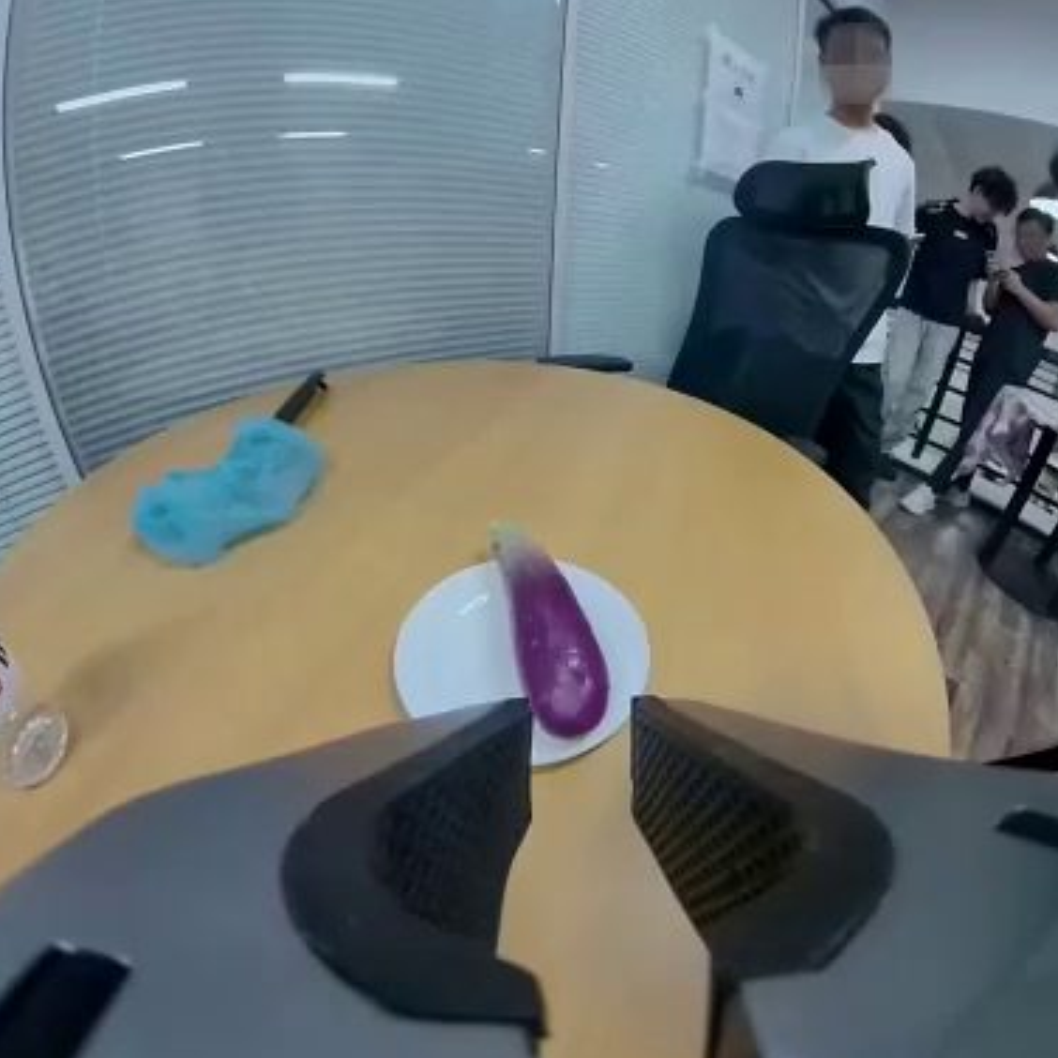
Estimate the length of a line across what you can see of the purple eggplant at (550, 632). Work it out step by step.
True size ≈ 4.1 cm
Edge pixels: (512, 645), (587, 620)
Size in the image = √((587 − 512)² + (645 − 620)²) = 79 px
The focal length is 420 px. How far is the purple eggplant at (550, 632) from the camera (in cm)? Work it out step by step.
Depth = focal length × true size ÷ size in the image = 420 × 4.1 ÷ 79 = 21.8 cm
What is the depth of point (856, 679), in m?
0.239
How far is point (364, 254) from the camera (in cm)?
69.0
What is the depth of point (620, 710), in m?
0.211
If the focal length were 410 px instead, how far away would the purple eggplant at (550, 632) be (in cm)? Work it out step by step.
Depth = focal length × true size ÷ size in the image = 410 × 4.1 ÷ 79 = 21.3 cm
